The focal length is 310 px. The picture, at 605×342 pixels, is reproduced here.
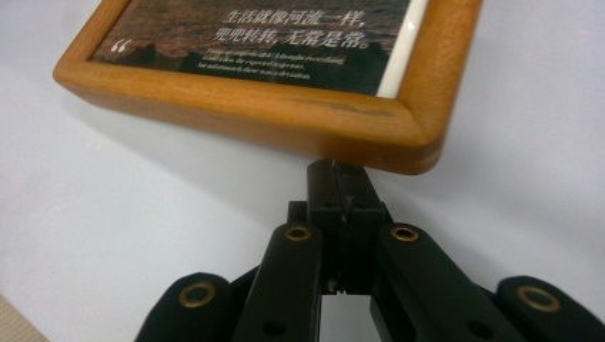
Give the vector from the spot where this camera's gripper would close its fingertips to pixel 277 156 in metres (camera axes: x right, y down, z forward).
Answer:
(-0.020, -0.013, 0.032)

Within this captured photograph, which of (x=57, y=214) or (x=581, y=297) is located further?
(x=57, y=214)

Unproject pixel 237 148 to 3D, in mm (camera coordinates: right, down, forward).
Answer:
(-31, -10, 148)

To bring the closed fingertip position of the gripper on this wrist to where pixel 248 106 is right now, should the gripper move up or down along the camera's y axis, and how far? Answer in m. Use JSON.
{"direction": "up", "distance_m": 0.030}

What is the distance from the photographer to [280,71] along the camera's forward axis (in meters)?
0.115

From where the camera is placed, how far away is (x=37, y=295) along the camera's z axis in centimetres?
13.1

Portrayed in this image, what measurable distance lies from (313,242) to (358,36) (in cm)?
6.2

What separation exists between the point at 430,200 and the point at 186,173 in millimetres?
110

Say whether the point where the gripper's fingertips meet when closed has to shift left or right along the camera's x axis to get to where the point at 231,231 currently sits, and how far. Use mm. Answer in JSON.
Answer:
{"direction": "left", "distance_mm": 39}

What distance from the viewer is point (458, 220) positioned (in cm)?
12.6

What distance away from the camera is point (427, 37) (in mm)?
99

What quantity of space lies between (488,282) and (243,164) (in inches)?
4.38

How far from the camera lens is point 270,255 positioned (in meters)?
0.065

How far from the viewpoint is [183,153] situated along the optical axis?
149 mm

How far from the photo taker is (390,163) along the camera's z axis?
87 millimetres

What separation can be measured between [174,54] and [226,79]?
0.123 ft

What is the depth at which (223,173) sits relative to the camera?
143 mm

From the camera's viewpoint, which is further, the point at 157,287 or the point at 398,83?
the point at 157,287

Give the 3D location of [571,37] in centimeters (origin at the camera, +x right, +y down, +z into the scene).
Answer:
(13.0, -6.4, 14.9)

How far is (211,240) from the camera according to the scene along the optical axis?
13.4 centimetres

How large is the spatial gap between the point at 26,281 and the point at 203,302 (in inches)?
5.13

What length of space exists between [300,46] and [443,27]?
4.7 cm

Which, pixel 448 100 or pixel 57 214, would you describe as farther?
pixel 57 214

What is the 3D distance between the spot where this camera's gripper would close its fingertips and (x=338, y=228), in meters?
0.036

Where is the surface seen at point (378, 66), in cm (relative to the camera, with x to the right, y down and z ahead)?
(2.6, -3.5, 10.3)
